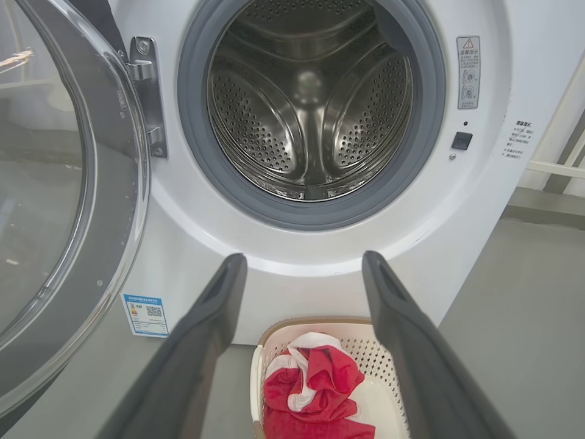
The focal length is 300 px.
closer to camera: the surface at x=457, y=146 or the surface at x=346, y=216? The surface at x=457, y=146.
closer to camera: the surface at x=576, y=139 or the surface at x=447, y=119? The surface at x=447, y=119.
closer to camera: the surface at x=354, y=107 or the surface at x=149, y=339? The surface at x=354, y=107.
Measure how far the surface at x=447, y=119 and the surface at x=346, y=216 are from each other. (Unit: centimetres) 17.4 centimetres.
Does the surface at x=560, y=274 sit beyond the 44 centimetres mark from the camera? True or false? True.
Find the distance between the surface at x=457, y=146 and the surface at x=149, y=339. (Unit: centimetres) 56.2 centimetres.
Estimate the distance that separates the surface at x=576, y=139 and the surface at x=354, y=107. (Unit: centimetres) 119.3 centimetres.
